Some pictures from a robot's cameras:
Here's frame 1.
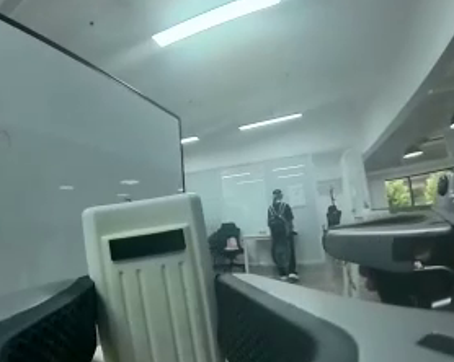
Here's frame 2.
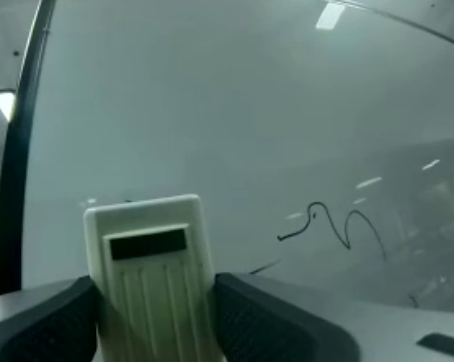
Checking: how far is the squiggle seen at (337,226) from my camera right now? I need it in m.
Somewhere near 0.20 meters.
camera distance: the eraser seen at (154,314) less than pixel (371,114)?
Yes.
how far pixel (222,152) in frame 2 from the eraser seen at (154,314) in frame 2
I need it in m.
Straight line: 0.13 meters.
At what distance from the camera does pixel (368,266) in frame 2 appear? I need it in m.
Roughly 0.19 meters from the viewpoint.
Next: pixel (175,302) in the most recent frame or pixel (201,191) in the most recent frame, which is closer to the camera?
Pixel (175,302) in the most recent frame is closer.
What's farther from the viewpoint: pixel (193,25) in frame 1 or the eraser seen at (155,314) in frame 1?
Pixel (193,25) in frame 1 is further away.
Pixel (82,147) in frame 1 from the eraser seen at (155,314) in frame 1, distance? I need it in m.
0.76 meters
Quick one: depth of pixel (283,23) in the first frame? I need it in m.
Roughly 3.21 meters.
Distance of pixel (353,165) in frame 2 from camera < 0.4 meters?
Yes.
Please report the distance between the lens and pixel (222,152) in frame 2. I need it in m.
Close to 0.19 meters.
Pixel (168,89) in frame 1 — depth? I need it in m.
It's roughly 4.45 meters from the lens.
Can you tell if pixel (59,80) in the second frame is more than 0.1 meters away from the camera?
Yes.
